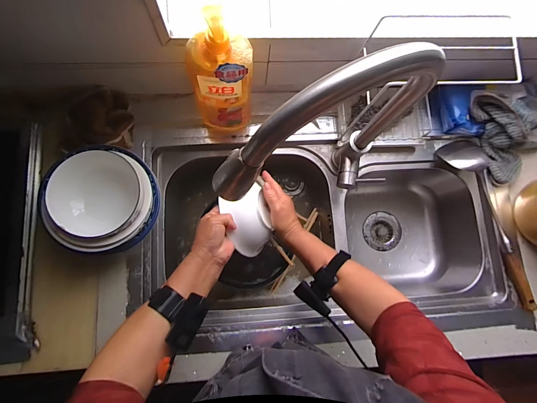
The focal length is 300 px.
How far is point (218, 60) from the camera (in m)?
0.491
